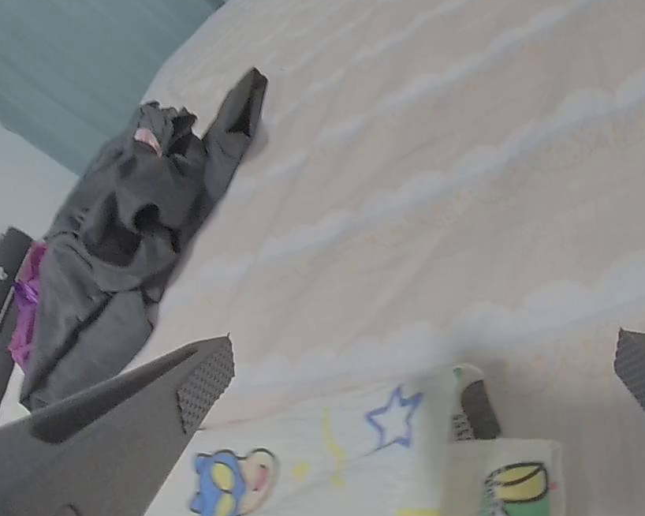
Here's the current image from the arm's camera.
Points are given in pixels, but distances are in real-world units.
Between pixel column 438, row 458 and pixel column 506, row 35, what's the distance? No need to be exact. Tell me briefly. 21 centimeters
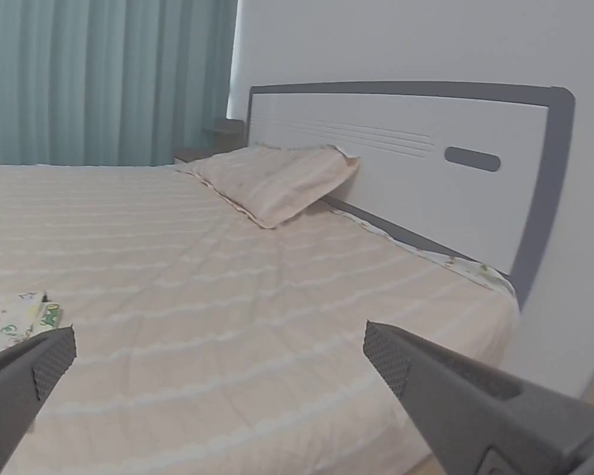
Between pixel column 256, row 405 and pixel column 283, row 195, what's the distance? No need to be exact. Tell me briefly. 67 centimeters
